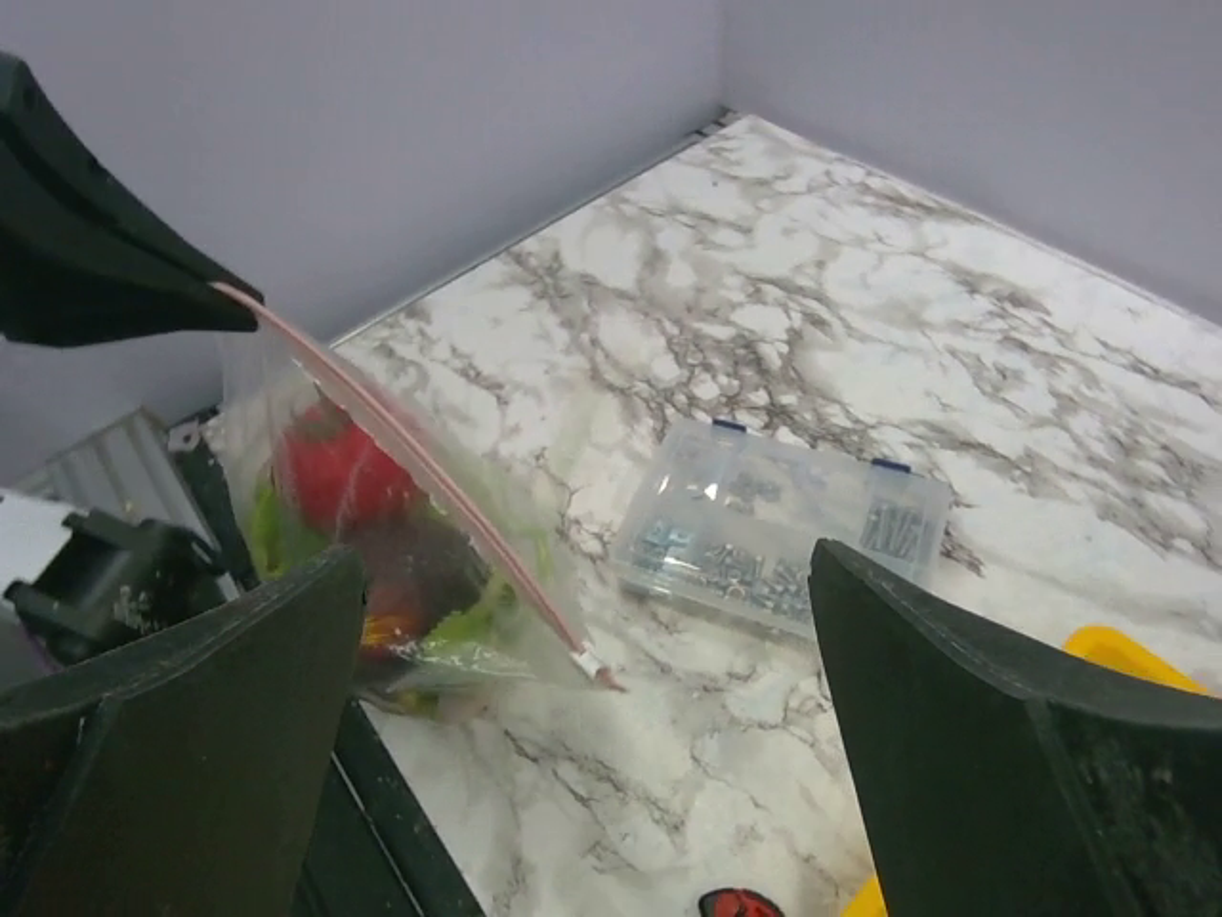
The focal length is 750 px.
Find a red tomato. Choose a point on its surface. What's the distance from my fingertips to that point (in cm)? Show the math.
Where the fingertips would meet: at (585, 562), depth: about 14.9 cm
Red tomato: at (340, 482), depth: about 35.1 cm
Ahead = object depth - fingertip depth = 35.1 - 14.9 = 20.2 cm
Right of the fingertips: about -12.3 cm
Down from the fingertips: about -1.0 cm
Distance = sqrt(ahead^2 + right^2 + down^2) = sqrt(20.2^2 + (-12.3)^2 + (-1.0)^2) = 23.7 cm
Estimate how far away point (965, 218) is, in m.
0.74
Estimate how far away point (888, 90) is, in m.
0.75
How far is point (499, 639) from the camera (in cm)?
33.5
